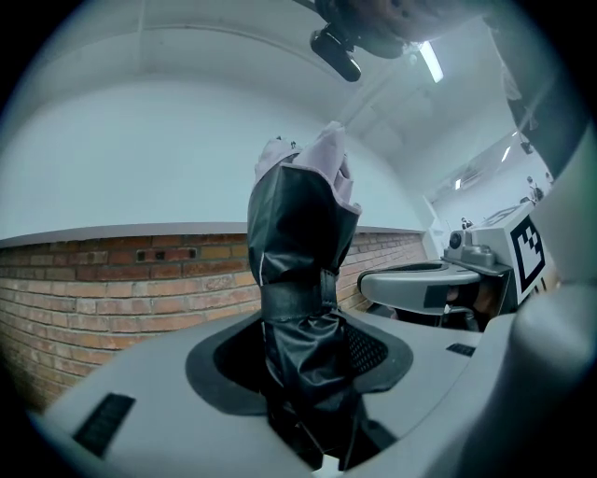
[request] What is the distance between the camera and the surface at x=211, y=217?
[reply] 39.5 centimeters
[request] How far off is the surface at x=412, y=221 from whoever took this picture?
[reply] 162.1 centimeters
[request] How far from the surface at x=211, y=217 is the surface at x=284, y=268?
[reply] 40.7 centimeters
